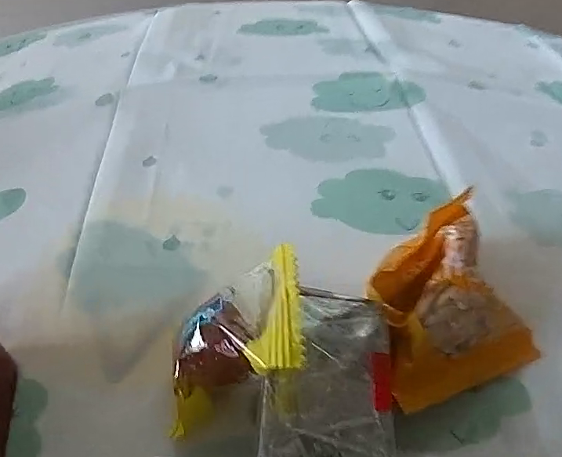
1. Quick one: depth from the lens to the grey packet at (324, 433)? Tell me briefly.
About 0.112 meters.
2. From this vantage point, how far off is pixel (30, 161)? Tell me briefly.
Close to 0.241 meters.
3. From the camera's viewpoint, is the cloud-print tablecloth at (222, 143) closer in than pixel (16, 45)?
Yes
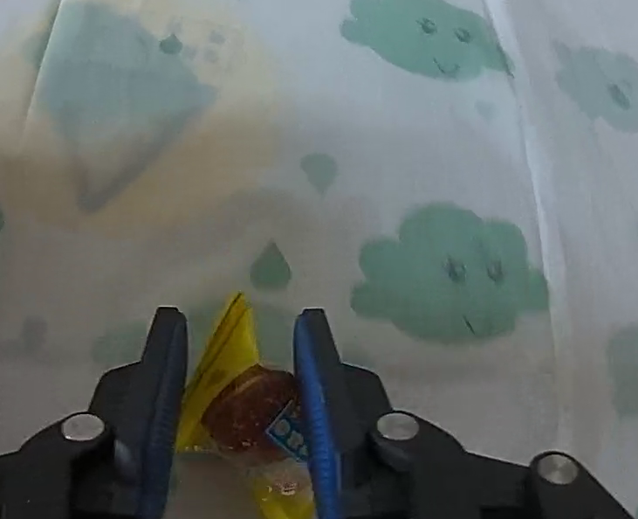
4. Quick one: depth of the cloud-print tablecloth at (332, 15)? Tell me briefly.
About 0.179 meters.
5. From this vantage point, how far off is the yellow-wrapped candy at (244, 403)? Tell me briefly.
Close to 0.115 meters.
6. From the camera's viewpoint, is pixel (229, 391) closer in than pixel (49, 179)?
Yes
